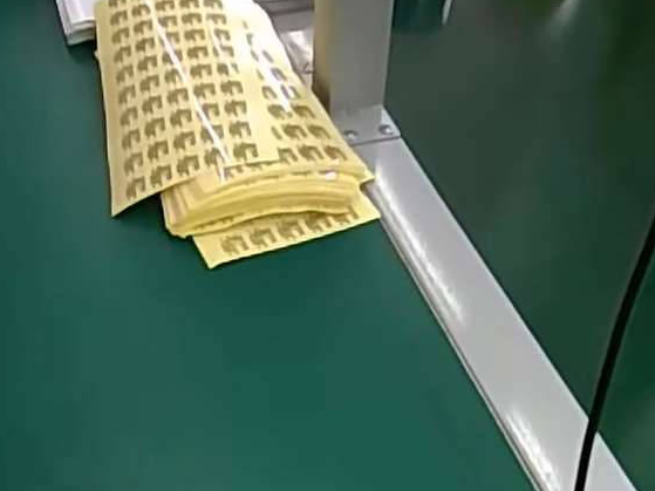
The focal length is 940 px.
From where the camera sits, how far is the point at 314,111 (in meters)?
0.586

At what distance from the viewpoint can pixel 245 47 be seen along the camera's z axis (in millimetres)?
630

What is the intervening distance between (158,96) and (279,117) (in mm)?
81

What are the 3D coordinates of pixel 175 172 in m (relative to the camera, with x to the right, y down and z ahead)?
(-0.088, -0.042, 0.538)

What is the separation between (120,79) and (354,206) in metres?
0.193

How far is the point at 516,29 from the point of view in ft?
3.566

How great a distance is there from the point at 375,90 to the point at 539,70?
1.790 ft

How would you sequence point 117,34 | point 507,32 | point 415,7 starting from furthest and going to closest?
point 507,32 > point 415,7 > point 117,34

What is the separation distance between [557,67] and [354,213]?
2.060 ft

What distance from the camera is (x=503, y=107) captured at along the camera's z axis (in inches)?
44.70

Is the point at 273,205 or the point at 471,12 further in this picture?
the point at 471,12

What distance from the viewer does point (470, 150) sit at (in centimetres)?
118.2

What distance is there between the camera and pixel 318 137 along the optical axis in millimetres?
566

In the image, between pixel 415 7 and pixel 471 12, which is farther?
pixel 471 12

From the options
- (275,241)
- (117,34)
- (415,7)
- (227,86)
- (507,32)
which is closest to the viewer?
(275,241)

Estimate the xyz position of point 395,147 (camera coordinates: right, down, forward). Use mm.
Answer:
(43, -63, 607)

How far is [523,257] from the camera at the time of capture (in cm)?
119.3

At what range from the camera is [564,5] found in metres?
1.049

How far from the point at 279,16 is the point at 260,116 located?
18.0 centimetres

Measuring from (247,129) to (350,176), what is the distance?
6.8 cm

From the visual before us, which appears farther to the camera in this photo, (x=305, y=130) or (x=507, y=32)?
(x=507, y=32)

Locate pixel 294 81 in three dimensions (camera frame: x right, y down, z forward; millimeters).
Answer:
(-22, -108, 619)

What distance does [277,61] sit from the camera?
633 millimetres
